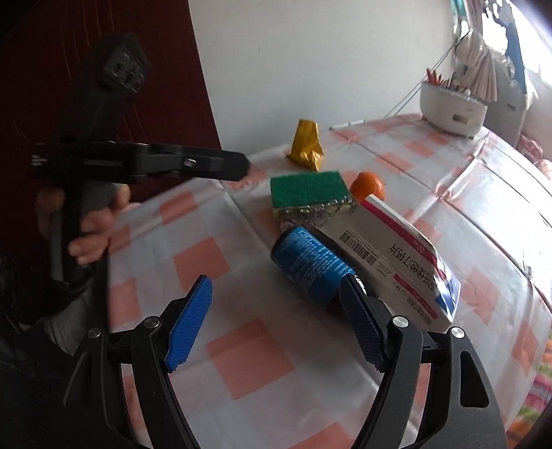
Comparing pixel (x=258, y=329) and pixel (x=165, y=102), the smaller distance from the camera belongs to pixel (x=258, y=329).
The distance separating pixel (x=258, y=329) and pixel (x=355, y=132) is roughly 42.9 cm.
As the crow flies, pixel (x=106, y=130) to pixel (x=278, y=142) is 52.0 cm.
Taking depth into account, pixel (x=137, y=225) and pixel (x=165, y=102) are 19.6 cm apart.
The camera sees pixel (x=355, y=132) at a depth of 42.2 cm.
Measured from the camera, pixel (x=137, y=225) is 28.9 cm away.
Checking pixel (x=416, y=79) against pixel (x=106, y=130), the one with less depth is pixel (x=106, y=130).
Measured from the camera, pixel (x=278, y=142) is 59.0 cm away.
